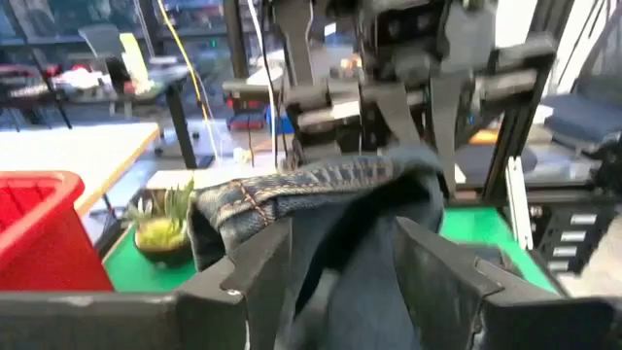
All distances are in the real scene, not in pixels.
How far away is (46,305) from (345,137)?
0.194m

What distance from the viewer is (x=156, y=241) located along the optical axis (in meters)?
0.484

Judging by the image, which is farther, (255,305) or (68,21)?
(68,21)

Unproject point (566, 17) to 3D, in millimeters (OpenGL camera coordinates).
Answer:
(347, 221, -428)

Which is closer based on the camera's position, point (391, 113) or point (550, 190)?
point (391, 113)

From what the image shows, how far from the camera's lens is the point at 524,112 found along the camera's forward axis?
51.0 cm

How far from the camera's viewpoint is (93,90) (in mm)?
1695

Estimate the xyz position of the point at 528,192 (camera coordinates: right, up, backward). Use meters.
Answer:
(0.419, -0.029, -0.609)

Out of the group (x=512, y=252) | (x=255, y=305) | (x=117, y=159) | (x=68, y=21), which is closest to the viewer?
(x=255, y=305)

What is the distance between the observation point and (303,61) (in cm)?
20.1

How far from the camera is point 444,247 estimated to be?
0.079 meters

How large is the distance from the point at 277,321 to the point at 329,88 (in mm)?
151

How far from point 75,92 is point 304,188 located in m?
2.075

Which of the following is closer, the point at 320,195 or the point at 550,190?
the point at 320,195

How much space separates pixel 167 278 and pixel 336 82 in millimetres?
445

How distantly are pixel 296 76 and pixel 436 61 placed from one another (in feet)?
0.277

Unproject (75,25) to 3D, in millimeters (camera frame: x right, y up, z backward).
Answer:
(-2131, 1361, -2779)

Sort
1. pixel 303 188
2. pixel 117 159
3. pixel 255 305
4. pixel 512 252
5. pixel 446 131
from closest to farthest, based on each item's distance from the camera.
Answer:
pixel 255 305 → pixel 303 188 → pixel 446 131 → pixel 512 252 → pixel 117 159

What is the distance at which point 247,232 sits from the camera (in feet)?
0.352

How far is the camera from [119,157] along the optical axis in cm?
83.1

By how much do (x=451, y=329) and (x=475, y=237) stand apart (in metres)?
0.531

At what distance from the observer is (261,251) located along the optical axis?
7.7cm

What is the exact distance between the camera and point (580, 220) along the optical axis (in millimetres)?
597
